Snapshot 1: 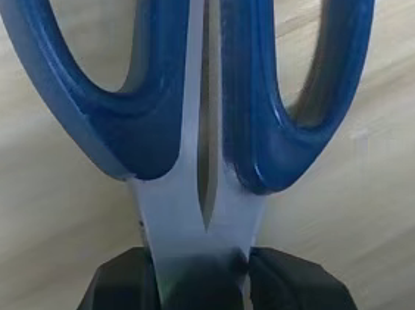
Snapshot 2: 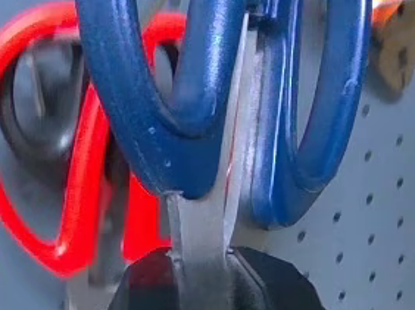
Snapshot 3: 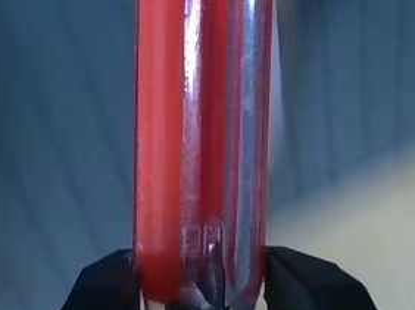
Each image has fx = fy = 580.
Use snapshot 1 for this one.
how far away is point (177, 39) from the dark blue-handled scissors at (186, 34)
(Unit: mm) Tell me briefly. Roughly 2 millimetres in a straight line.
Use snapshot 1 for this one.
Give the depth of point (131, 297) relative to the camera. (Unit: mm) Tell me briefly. About 75 millimetres.
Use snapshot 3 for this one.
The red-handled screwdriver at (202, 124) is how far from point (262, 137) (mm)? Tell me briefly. Looks like 11 millimetres.
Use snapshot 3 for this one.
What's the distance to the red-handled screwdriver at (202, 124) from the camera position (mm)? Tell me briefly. The red-handled screwdriver at (202, 124) sits about 90 millimetres away.
